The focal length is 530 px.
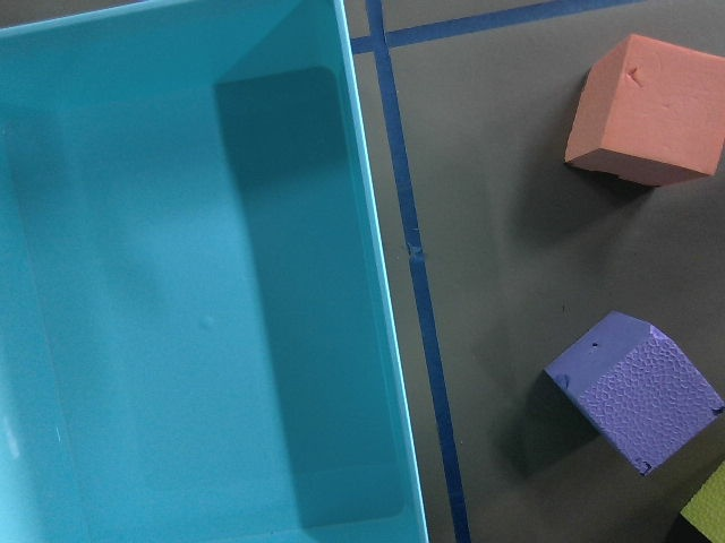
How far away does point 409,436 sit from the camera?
0.25 metres

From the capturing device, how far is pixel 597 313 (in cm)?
34.8

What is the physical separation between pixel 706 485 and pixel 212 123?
16.10 inches

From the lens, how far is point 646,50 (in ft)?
0.92

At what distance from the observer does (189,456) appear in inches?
14.36

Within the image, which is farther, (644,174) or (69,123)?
(69,123)

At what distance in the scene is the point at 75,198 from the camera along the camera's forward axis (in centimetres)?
35.1

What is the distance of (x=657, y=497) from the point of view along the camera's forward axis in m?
0.36

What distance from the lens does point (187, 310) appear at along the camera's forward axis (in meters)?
0.36

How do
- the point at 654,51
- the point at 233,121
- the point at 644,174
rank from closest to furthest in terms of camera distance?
the point at 654,51
the point at 644,174
the point at 233,121

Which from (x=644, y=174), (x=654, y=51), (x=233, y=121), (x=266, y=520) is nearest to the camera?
(x=654, y=51)

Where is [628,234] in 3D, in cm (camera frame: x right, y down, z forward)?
(17.3, -2.6, 34.3)

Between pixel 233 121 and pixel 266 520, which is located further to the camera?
pixel 266 520

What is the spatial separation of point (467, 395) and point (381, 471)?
0.260ft

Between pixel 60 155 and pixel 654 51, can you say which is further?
pixel 60 155

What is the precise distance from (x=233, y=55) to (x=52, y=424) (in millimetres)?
272

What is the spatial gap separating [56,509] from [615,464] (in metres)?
0.38

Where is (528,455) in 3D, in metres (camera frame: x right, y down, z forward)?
(0.112, 0.123, 0.358)

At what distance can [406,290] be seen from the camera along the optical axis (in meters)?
0.35

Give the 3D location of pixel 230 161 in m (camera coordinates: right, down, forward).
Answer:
(-0.087, -0.075, 0.346)

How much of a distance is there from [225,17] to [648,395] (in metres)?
0.30

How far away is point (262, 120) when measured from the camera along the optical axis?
343 millimetres

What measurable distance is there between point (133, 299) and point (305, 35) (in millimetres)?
204
